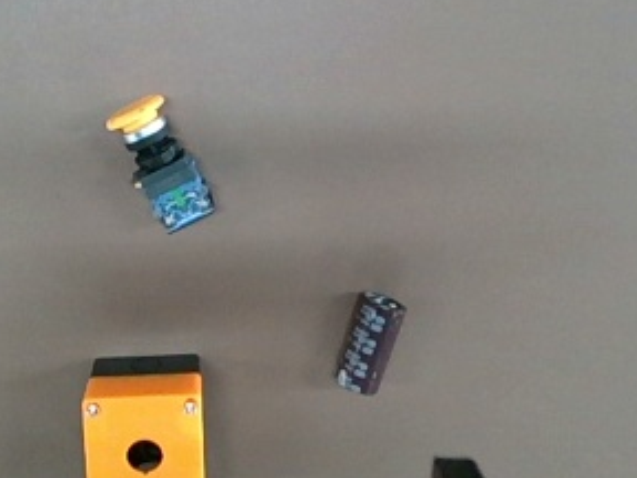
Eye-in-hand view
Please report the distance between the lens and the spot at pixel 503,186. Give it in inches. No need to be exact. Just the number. 23
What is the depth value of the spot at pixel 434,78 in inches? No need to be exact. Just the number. 22
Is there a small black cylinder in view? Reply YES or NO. YES
